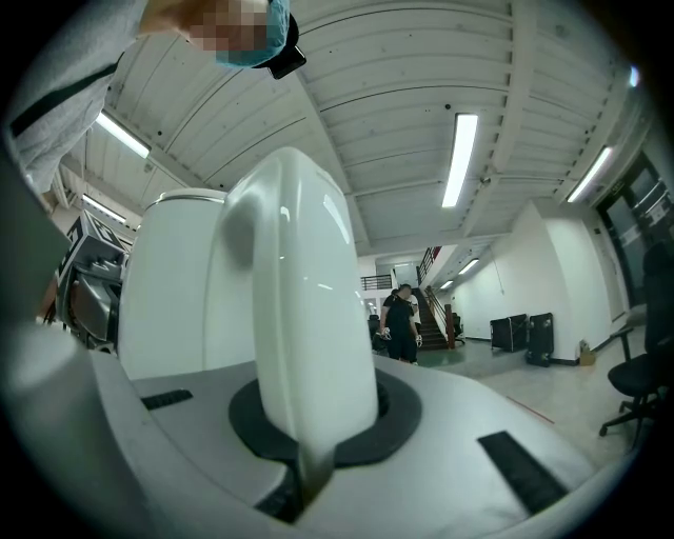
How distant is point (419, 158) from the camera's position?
56.28 inches

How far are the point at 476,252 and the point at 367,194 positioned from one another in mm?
3535

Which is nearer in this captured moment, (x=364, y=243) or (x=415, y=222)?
(x=415, y=222)

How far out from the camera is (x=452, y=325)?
3599 mm

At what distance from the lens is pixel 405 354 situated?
2.048 metres

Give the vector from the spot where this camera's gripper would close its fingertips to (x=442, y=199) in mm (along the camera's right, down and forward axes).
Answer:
(1228, -866, 1415)

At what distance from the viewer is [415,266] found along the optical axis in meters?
5.071

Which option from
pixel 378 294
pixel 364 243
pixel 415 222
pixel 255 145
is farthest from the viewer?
pixel 378 294

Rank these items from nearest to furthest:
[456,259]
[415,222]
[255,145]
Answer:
[255,145], [415,222], [456,259]

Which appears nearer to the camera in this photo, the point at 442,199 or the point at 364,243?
the point at 442,199

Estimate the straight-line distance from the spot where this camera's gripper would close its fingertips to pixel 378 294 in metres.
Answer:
5.446

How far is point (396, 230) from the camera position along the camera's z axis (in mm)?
2795

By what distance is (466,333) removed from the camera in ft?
13.505

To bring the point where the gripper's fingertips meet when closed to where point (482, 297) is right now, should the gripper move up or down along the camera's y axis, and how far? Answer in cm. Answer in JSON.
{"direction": "down", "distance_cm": 65.9}

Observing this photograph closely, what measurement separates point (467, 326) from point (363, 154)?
18.356 ft

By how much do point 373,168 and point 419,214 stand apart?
1.198 metres

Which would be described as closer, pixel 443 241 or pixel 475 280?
pixel 443 241

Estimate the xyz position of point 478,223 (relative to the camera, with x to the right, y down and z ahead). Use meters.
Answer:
(2.537, -0.834, 2.197)

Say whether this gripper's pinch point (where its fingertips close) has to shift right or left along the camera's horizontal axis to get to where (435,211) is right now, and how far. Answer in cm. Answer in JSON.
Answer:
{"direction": "right", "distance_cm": 161.0}

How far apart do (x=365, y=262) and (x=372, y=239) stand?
235.3cm

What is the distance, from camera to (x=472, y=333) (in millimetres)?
3772

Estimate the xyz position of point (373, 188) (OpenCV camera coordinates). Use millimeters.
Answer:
(486, -1061, 1895)

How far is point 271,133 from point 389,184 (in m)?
1.493

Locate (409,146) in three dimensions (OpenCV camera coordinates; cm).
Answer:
(76.2, -129.1, 131.8)

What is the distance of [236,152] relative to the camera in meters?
1.352

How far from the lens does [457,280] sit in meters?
4.373

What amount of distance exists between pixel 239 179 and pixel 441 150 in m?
2.434
